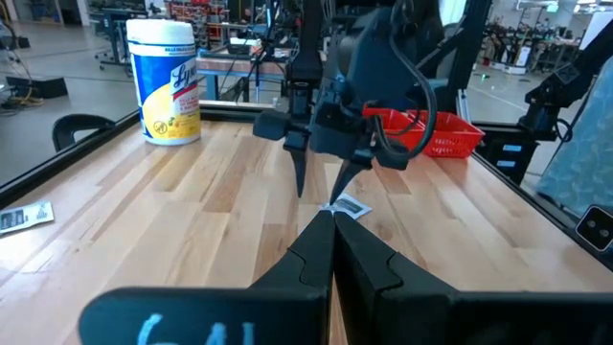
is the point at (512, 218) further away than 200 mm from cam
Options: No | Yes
Yes
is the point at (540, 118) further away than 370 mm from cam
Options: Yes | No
Yes
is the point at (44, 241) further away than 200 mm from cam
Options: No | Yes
Yes
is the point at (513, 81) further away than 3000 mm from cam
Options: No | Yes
Yes
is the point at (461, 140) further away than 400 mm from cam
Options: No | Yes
Yes
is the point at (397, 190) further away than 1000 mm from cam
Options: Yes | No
No
